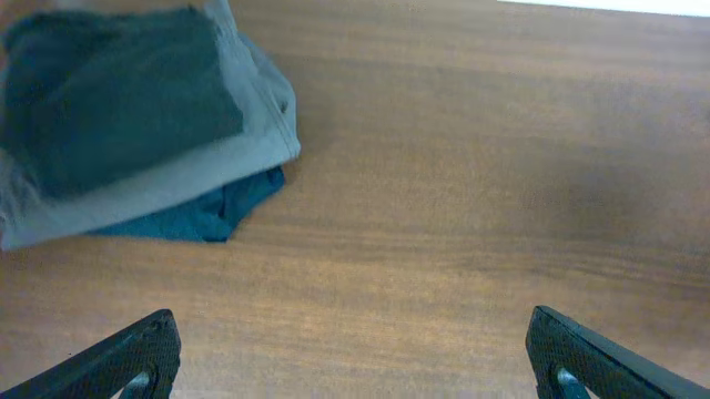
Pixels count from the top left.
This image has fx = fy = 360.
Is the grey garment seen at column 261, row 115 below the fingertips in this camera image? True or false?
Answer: False.
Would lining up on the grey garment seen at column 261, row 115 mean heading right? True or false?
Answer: False.
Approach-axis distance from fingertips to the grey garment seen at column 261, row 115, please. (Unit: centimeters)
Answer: Roughly 28.9 cm.
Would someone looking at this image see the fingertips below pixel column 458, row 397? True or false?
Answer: False.
